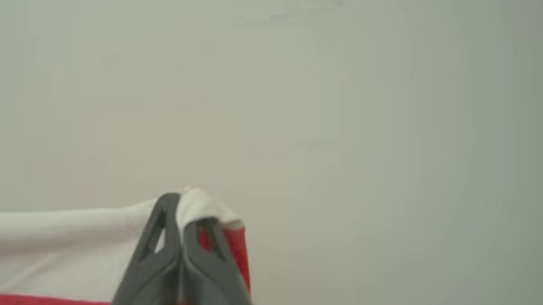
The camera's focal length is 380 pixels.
[request] How far is point (171, 0) from me, looking through this camera, in cm?
[reply] 30.9
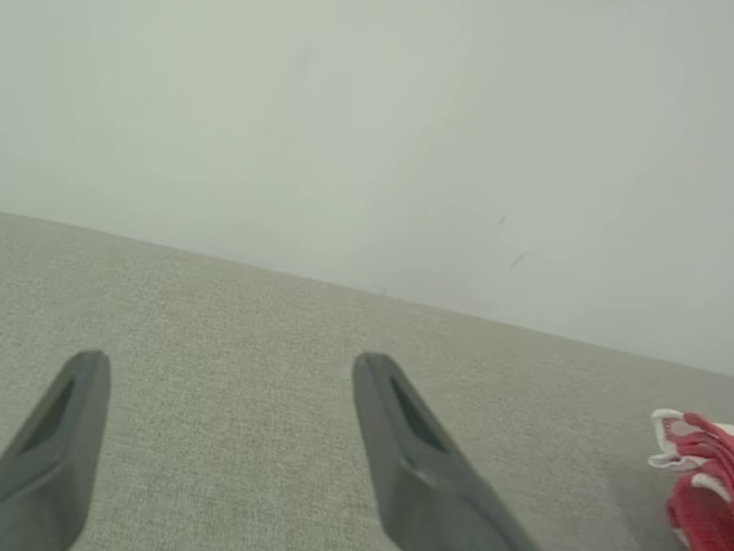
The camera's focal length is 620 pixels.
[request] How far is point (235, 320) from me, looking through this camera, in cm?
[reply] 36.2
